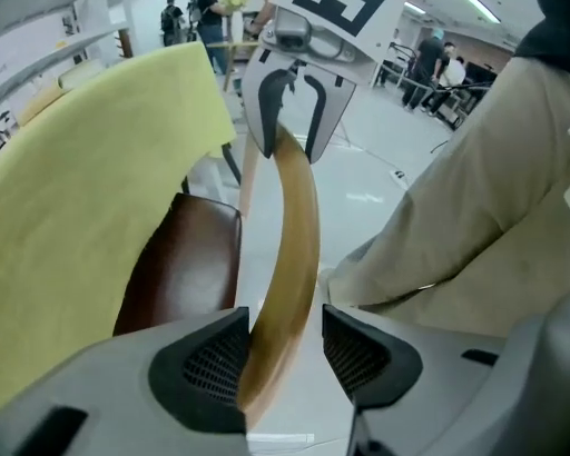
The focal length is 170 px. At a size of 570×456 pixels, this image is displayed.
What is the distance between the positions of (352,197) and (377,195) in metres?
0.232

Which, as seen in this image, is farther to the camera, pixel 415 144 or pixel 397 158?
pixel 415 144

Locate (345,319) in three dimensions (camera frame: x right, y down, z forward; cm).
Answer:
(3.0, 4.6, 7.6)

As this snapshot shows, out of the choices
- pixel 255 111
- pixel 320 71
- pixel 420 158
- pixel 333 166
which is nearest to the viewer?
pixel 320 71

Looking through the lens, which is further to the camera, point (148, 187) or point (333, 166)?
point (333, 166)

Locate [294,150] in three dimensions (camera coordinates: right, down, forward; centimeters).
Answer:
(1.0, -8.3, 17.0)

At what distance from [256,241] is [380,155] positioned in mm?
1415

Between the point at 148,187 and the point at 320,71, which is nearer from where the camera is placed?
the point at 320,71

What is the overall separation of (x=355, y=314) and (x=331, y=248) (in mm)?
868

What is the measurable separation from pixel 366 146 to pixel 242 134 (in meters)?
1.179

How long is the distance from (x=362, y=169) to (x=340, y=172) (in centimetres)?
22.9

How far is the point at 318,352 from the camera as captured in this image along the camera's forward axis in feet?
2.331

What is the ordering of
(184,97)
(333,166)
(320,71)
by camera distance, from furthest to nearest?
(333,166)
(184,97)
(320,71)

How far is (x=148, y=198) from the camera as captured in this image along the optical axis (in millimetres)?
224

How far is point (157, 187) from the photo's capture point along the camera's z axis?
0.796 ft

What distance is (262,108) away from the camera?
149 mm

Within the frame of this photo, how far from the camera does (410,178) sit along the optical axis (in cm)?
131.4

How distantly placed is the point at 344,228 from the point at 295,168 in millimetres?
900

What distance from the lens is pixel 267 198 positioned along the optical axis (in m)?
1.030

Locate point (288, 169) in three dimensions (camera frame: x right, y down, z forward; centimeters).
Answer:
(0.4, -5.8, 16.2)

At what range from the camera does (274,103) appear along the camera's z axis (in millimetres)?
160

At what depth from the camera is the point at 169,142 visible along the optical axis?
0.251m

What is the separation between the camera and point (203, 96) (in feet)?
1.013
